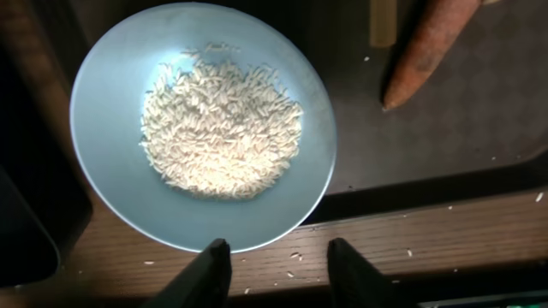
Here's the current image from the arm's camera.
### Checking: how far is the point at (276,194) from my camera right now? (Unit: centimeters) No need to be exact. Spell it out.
sixteen centimetres

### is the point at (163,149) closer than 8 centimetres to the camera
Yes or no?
no

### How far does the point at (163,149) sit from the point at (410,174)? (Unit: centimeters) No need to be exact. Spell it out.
sixteen centimetres

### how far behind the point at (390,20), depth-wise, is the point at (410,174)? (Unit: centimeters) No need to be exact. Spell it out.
ten centimetres

